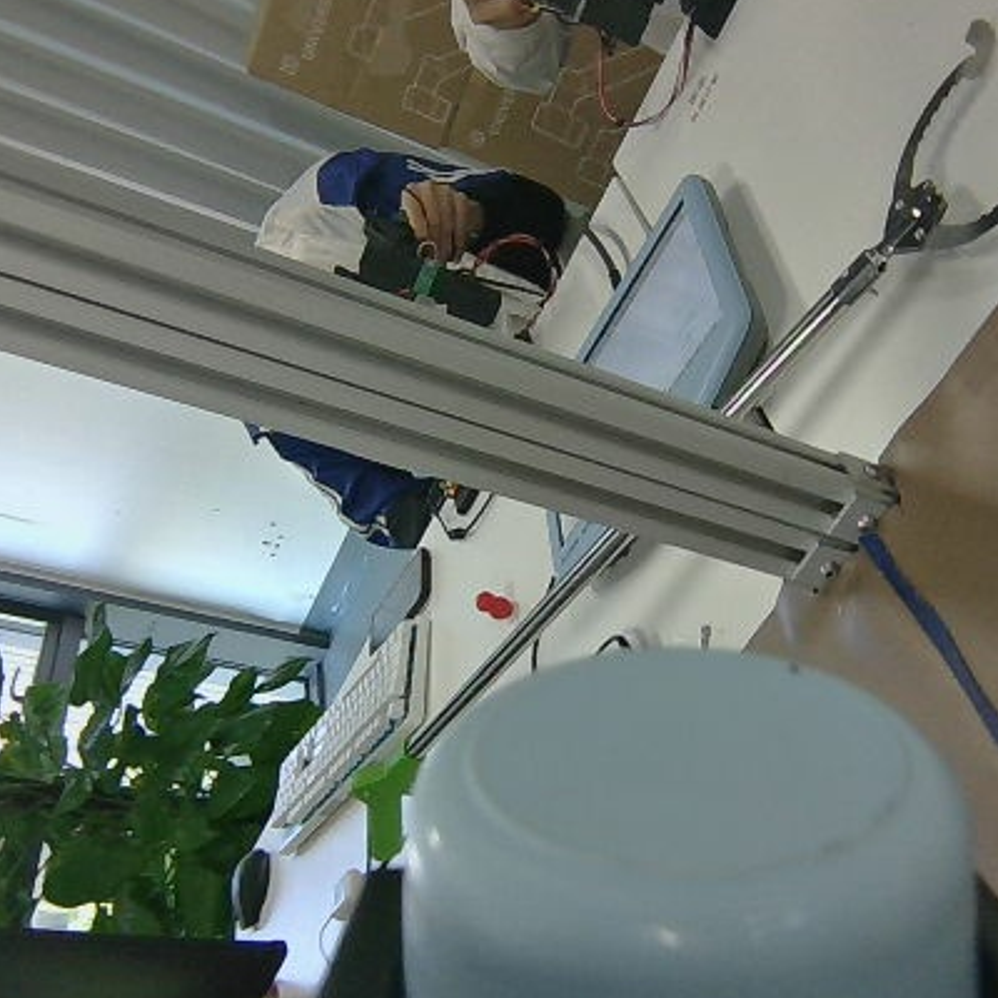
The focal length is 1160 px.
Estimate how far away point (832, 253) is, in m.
0.794
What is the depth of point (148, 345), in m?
0.425
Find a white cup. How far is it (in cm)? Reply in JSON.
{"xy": [692, 862], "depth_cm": 10.1}
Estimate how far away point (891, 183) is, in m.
0.757
